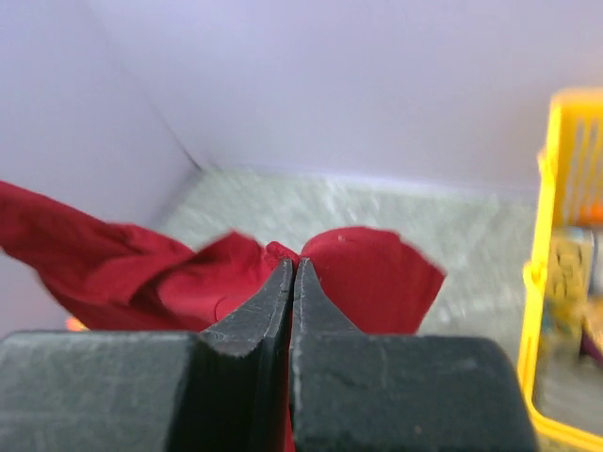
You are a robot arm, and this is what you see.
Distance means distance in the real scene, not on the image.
Quick check: how far is the spot at pixel <343, 397> from the spot at pixel <338, 89>? Roughly is fine.
Approx. 28 in
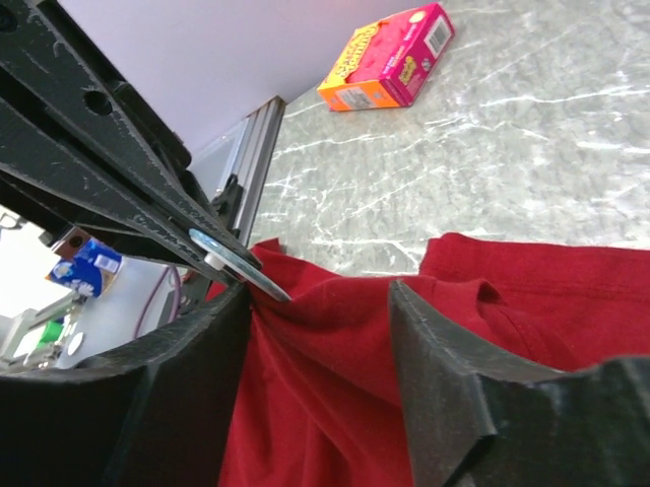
Quick check: how far is the spot at pixel <68, 210> from the spot at pixel <307, 264>? Roughly is fine.
Approx. 10 in
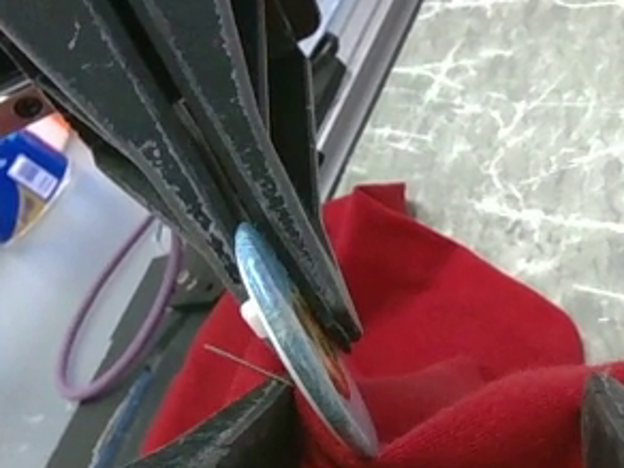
Quick check: how far is the spot at pixel <189, 144> from the spot at pixel <238, 381>? Roughly is fine.
Approx. 11 in
